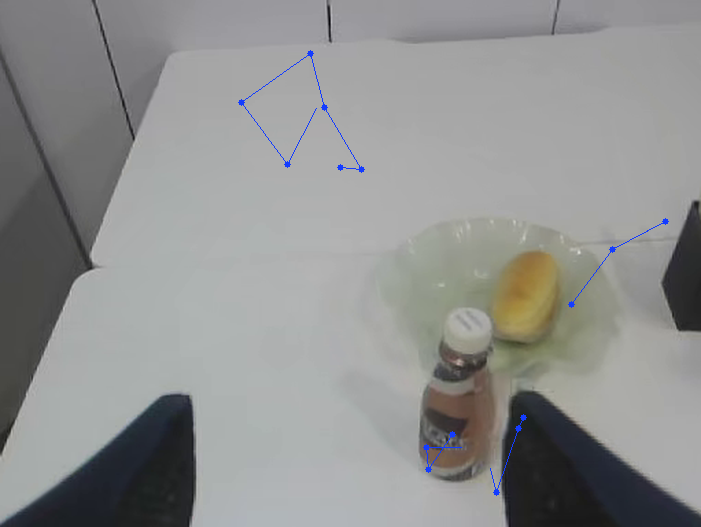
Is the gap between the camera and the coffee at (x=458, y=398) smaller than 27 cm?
nope
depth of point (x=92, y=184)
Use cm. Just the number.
139
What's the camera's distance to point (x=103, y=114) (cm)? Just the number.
128
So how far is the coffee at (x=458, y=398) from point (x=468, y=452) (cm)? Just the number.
6
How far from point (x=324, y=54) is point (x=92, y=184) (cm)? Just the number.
57
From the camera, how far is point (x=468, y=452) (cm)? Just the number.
52
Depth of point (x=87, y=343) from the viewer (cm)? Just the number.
69
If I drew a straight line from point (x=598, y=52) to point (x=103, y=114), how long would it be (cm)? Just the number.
90
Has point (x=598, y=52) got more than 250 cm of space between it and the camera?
nope
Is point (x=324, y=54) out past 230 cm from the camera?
nope
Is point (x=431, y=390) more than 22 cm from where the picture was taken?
yep
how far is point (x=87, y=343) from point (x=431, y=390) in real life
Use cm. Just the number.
38
